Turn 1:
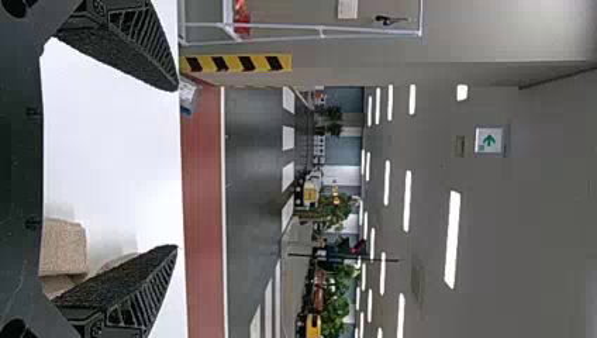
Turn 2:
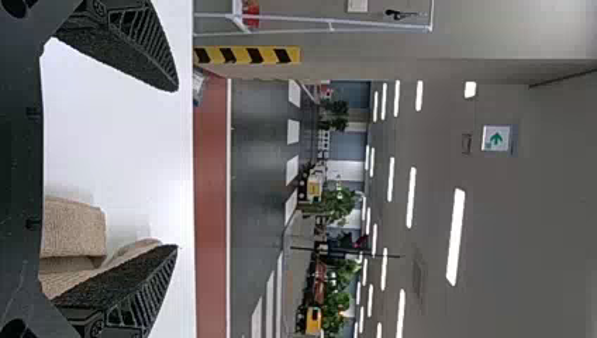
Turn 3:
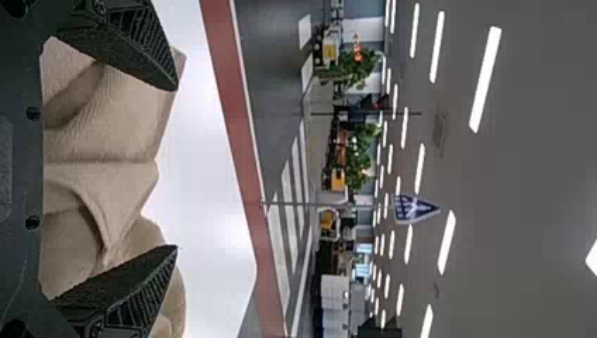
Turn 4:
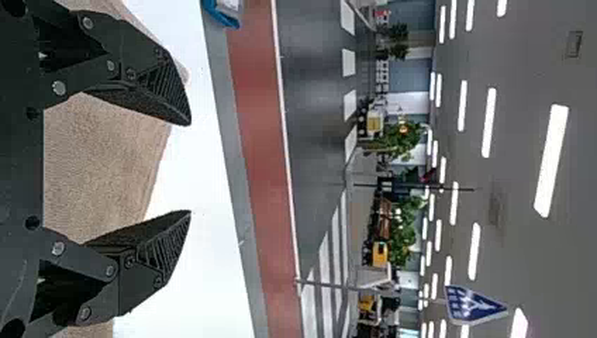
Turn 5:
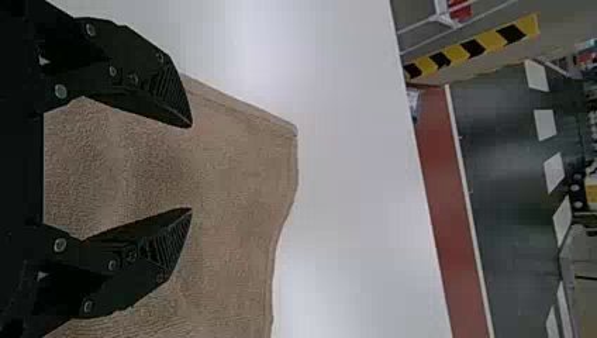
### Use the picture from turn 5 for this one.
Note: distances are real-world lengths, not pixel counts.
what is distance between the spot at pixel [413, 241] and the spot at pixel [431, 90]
2.45 meters.

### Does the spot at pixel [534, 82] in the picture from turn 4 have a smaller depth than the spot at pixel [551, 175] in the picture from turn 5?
Yes.

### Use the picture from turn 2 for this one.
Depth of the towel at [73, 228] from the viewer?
0.28 meters.

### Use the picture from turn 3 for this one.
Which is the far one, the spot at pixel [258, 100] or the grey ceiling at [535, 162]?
The spot at pixel [258, 100].

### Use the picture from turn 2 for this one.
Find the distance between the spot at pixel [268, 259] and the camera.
5.29 meters.

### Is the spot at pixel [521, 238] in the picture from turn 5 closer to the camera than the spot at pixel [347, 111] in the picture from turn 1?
Yes.

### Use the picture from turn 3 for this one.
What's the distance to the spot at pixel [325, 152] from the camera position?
11.32 meters.

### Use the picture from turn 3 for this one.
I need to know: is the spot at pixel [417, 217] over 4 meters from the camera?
No.

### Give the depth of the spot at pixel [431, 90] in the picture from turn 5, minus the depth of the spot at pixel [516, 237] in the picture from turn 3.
-0.49 meters.

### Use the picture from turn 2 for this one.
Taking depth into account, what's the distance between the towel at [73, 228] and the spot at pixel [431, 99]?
5.82 meters.

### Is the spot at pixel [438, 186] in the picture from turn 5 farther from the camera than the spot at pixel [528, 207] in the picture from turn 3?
No.

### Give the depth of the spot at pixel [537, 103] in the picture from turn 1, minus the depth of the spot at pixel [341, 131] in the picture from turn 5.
2.01 meters.

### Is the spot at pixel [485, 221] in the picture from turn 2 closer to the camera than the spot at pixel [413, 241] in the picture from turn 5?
No.

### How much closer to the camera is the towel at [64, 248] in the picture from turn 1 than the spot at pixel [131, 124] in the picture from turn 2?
0.13 meters.

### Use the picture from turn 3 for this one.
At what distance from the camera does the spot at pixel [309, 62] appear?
7.62 meters.

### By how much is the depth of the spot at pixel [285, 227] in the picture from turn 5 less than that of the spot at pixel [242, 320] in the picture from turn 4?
0.17 meters.

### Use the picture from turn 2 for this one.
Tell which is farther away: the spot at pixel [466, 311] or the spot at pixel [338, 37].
The spot at pixel [466, 311].

